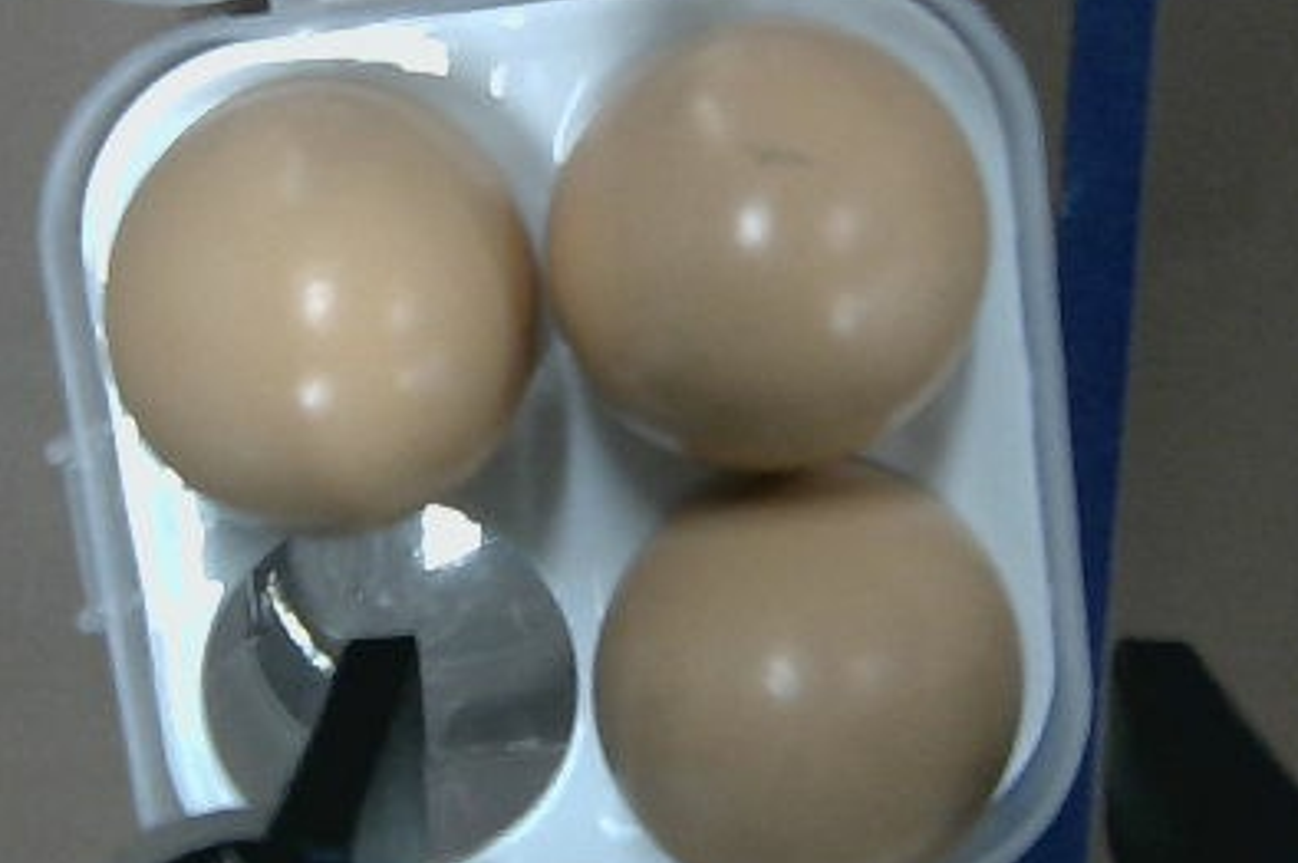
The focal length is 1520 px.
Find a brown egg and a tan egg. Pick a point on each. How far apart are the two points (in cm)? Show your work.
Brown egg: pixel (321, 281), depth ≈ 13.4 cm
Tan egg: pixel (812, 643), depth ≈ 13.7 cm
Gap in the image plane ≈ 5.5 cm
Depth gap = 13.7 - 13.4 = 0.3 cm
Distance = sqrt(gap in the image plane^2 + depth gap^2) = sqrt(5.5^2 + 0.3^2) = 5.5 cm
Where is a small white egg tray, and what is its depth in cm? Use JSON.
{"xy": [518, 64], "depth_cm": 15.5}
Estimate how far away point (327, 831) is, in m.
0.114
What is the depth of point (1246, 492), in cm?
19.3
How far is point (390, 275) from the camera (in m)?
0.135
